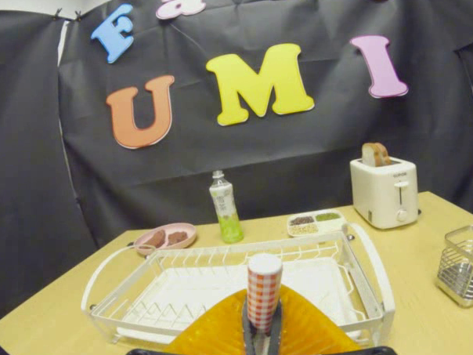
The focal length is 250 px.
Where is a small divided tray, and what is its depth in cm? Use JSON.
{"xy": [315, 222], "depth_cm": 71.0}
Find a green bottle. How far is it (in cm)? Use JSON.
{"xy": [225, 208], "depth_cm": 67.9}
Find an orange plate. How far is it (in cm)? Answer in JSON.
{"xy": [225, 332], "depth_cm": 8.8}
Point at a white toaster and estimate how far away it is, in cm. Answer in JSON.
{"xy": [385, 191], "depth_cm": 55.1}
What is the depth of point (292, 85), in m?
0.84
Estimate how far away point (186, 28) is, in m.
0.80
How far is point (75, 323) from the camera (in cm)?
30.1
